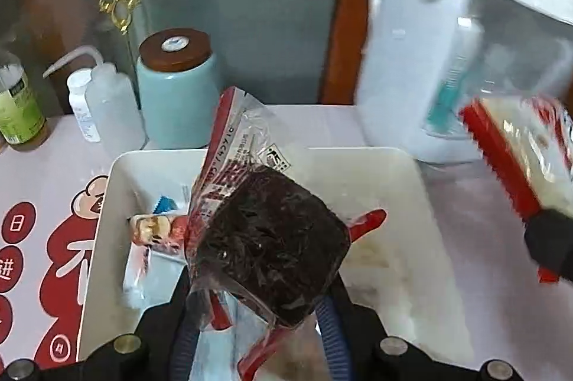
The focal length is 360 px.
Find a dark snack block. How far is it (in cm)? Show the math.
Location: (274, 245)
Endpoints: (217, 208), (330, 283)
Span in the image = sqrt((330 - 217)^2 + (283 - 208)^2) = 136 px
Real span: about 3.8 cm
Depth = focal length * real span / span in the image = 360 * 3.8 / 136 = 10.1 cm
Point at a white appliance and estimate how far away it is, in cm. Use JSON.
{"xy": [422, 64], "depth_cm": 30.5}
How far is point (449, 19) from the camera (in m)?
0.255
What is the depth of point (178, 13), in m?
0.450
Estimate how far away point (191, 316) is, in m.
0.093
